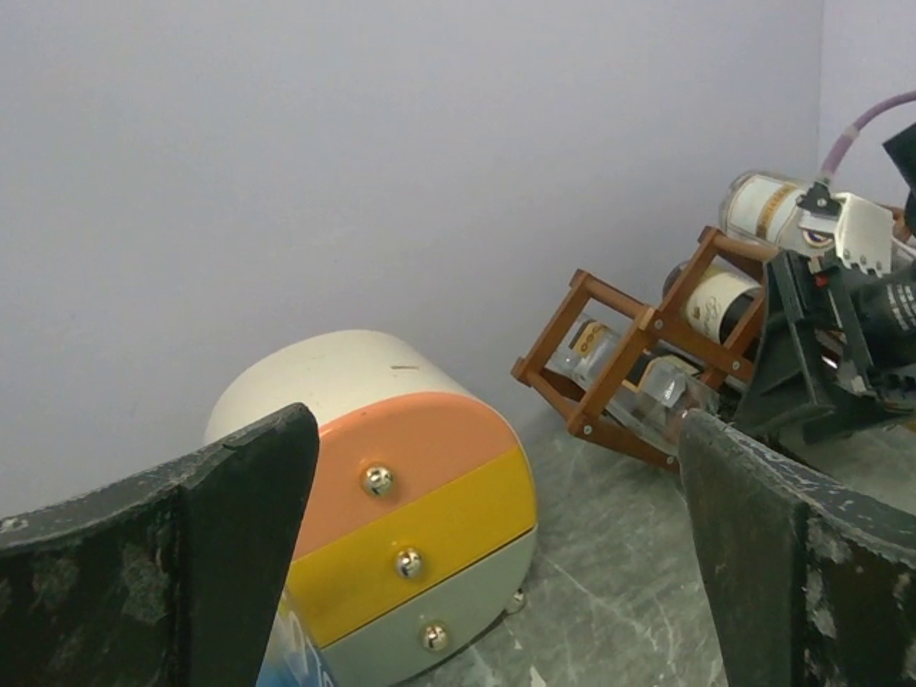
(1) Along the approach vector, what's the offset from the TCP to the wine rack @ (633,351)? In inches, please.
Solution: 9.4 inches or so.
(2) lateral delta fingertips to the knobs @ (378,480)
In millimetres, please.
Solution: Just about 88 millimetres left.
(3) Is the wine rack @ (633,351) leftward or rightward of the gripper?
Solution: Right.
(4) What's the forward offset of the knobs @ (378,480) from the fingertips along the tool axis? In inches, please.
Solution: Around 4.2 inches forward.
